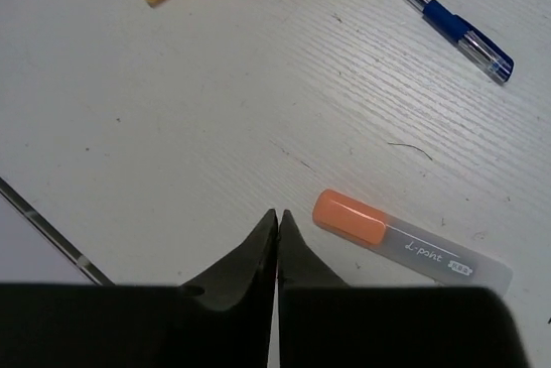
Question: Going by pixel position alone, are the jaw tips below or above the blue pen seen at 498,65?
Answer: below

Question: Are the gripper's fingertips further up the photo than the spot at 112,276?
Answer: yes

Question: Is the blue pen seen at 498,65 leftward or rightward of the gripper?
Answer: right

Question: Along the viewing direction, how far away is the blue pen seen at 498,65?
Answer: 22.6 centimetres

